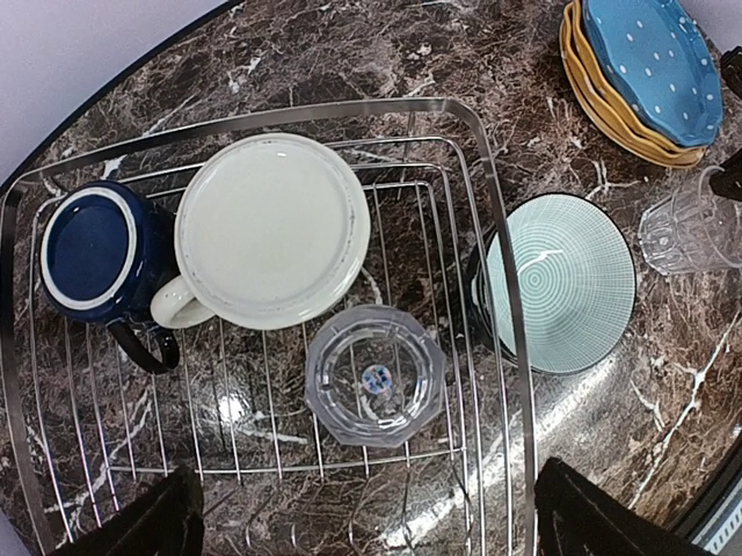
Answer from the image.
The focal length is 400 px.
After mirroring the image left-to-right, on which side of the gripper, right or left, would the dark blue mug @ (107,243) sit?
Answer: right
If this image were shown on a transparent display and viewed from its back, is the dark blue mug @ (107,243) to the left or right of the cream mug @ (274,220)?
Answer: right
